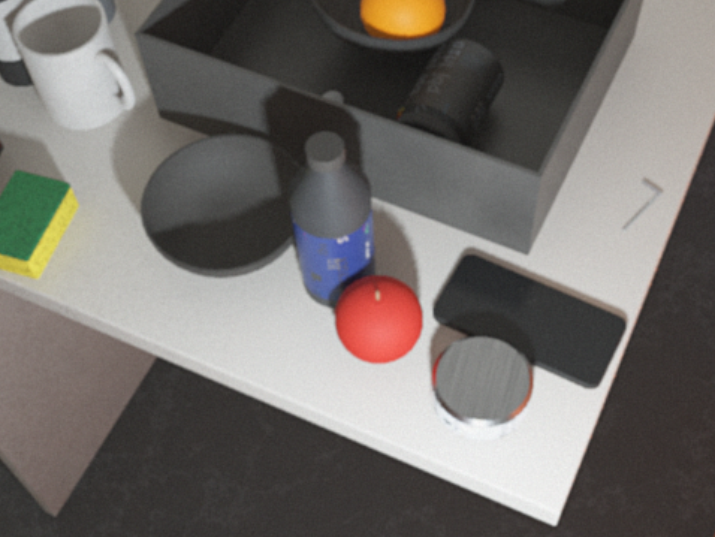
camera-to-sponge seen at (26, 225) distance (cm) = 100.1
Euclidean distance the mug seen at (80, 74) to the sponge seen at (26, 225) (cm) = 15.7
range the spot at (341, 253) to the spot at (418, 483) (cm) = 104.0
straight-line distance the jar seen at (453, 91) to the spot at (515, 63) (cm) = 14.1
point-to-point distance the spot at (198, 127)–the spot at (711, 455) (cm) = 118.7
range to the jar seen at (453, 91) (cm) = 101.4
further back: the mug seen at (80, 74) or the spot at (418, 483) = spot at (418, 483)
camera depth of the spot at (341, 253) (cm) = 90.6
